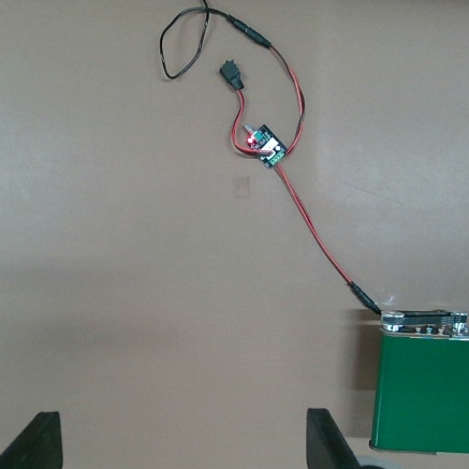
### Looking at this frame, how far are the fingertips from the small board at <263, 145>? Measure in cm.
44.9cm.

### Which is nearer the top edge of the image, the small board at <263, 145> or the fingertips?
The small board at <263, 145>.

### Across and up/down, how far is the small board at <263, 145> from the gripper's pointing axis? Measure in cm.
Right: 7.7cm / up: 18.2cm.

